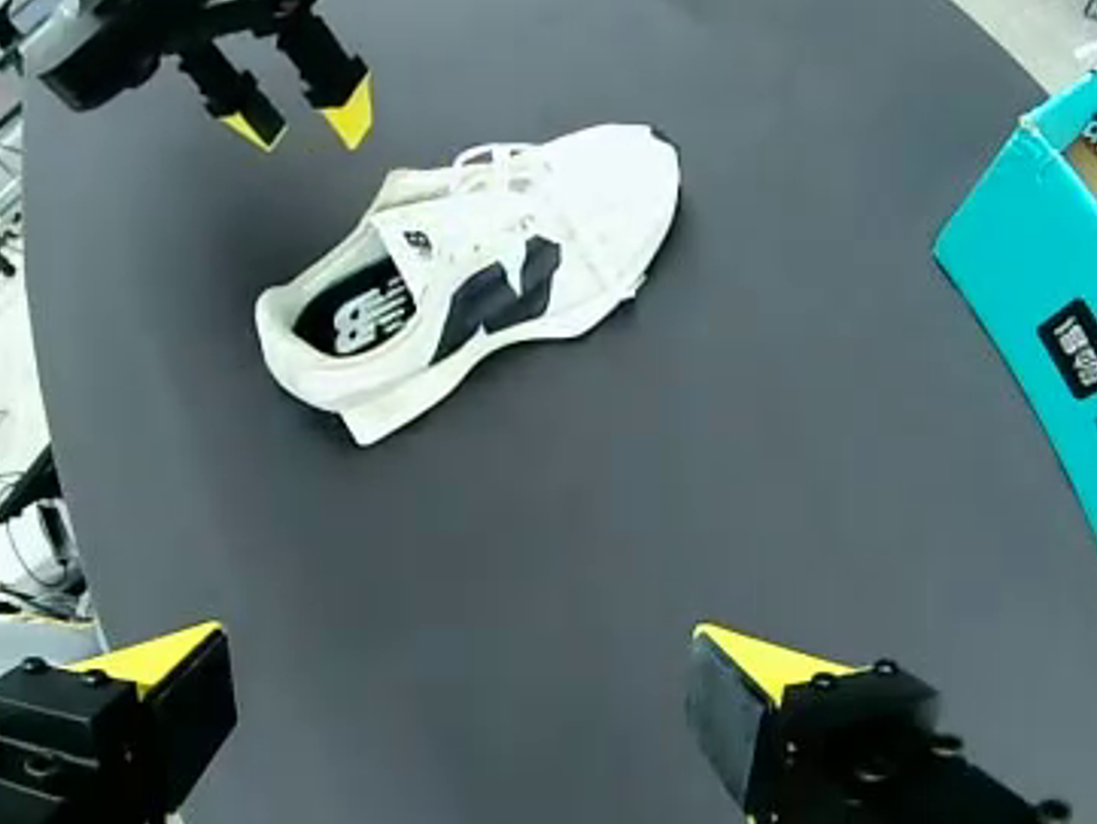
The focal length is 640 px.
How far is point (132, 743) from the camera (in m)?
0.070
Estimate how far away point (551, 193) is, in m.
0.356
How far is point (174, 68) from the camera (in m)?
0.595
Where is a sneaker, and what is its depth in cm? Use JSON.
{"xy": [475, 259], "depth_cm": 33.9}
